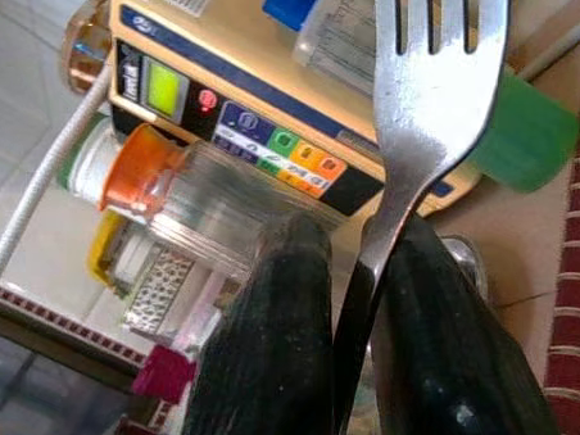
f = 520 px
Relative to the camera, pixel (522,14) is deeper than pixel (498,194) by 6 cm.
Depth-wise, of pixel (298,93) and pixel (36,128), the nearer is pixel (298,93).
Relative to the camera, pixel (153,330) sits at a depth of 48 cm.
